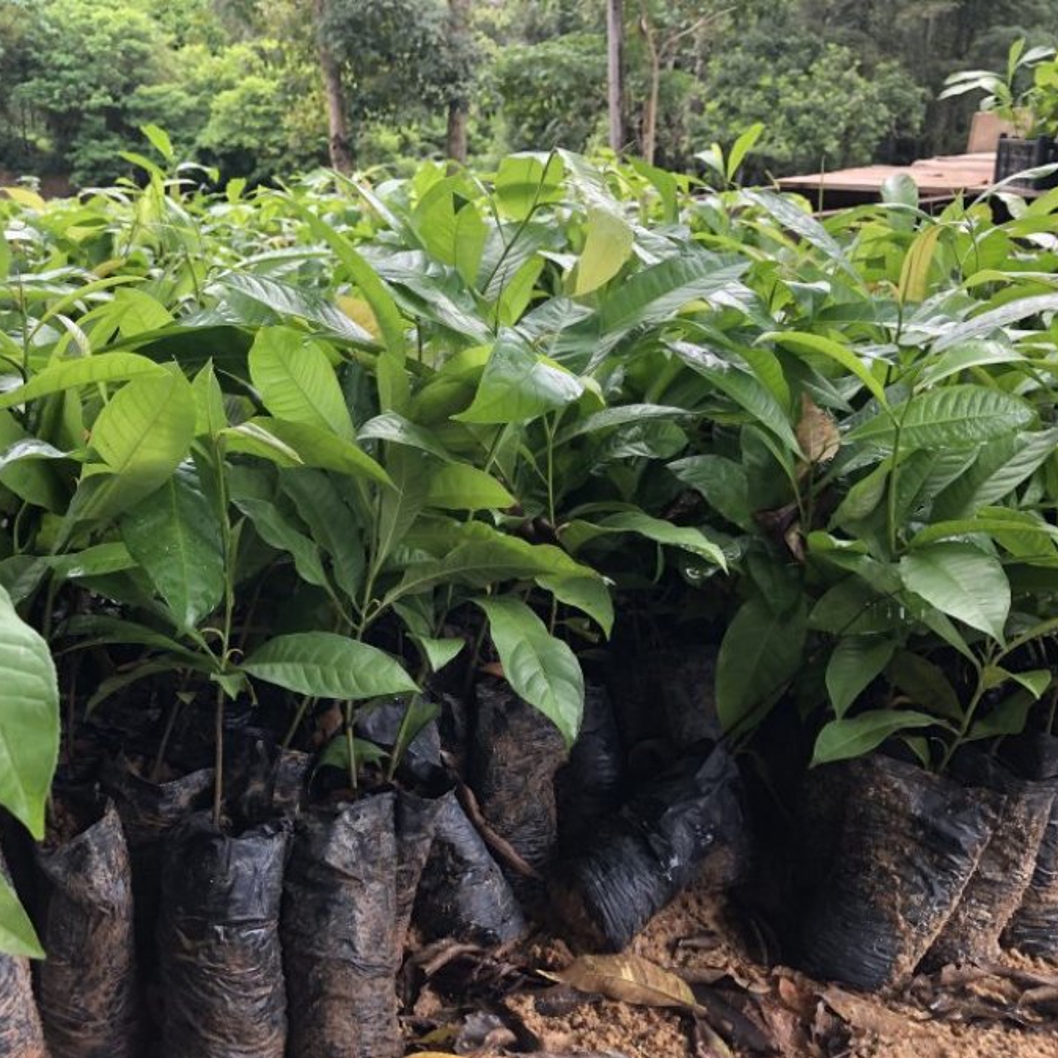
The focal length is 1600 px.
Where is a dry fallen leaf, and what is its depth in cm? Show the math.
Position in the image: (628, 981)
Edge pixels: (547, 975), (694, 994)
Size in pixels = sqrt((694 - 547)^2 + (994 - 975)^2) = 148 px
Real size: about 10.2 cm
Distance = focal length * real size / size in pixels = 1600 * 10.2 / 148 = 110.3 cm
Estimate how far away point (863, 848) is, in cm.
111.8
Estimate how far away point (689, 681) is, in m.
1.221
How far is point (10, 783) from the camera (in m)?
0.665
